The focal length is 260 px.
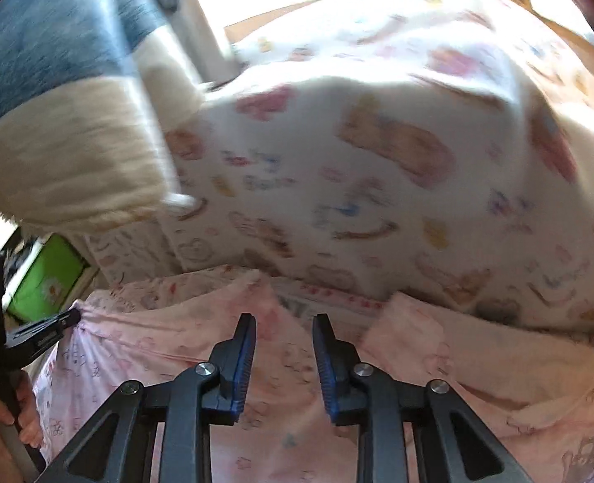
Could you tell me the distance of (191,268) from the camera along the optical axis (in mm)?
237

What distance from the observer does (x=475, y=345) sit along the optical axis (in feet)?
0.386

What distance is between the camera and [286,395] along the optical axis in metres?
0.132

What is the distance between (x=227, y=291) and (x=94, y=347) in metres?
0.161

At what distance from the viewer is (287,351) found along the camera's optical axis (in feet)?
0.498

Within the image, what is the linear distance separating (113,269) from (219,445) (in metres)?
0.441

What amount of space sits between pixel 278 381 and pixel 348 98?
15.2cm

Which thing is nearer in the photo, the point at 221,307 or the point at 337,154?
the point at 337,154

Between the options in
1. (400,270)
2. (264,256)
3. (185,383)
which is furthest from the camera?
(264,256)

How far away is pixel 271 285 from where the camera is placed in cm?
18.6

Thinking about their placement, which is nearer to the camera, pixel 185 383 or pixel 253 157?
pixel 185 383

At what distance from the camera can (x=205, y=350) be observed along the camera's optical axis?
0.159 metres

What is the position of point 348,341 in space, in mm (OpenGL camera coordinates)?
(33, -61, -147)

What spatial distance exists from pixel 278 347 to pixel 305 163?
114 mm

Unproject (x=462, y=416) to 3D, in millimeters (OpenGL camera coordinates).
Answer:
(50, -50, -50)

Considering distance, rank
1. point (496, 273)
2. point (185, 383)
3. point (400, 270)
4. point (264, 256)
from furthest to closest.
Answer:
point (264, 256) → point (400, 270) → point (496, 273) → point (185, 383)

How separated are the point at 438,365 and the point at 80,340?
32.8 cm

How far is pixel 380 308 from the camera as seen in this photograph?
0.154 m

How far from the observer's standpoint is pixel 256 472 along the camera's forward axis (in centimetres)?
9.9

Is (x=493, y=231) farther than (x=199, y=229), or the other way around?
(x=199, y=229)

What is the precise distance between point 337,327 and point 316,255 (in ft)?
0.158

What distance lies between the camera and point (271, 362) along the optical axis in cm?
14.9

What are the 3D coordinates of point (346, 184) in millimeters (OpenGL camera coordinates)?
(21, 24, -106)
